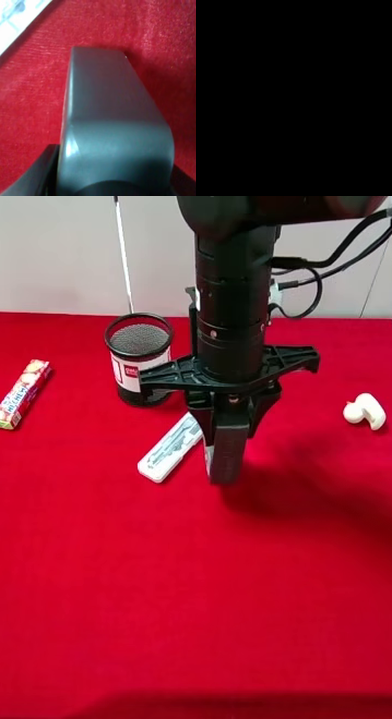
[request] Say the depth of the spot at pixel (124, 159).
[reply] 76 millimetres
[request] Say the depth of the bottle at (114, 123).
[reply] 79 millimetres
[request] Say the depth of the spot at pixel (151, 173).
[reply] 79 millimetres
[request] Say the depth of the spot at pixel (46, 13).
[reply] 171 millimetres
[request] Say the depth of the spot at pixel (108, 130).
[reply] 77 millimetres
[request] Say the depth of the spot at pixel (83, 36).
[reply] 180 millimetres
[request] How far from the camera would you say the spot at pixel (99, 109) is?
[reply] 85 millimetres
